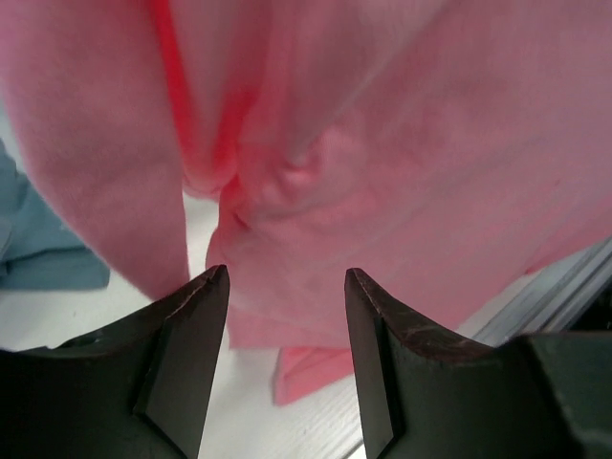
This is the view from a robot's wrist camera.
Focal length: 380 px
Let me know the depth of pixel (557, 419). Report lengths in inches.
1.2 inches
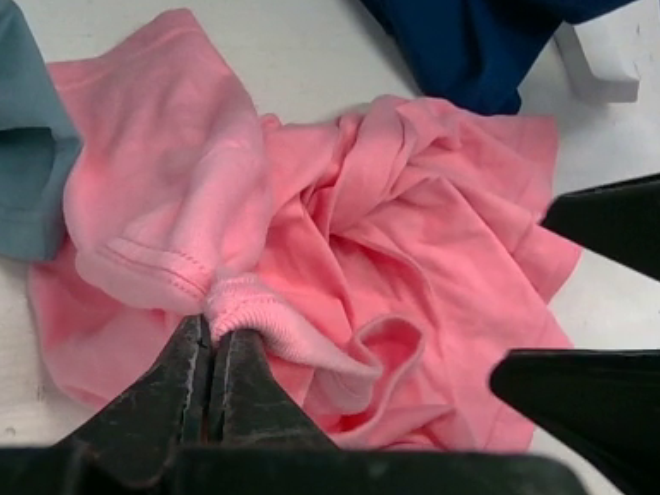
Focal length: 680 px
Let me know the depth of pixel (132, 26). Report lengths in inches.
14.4 inches
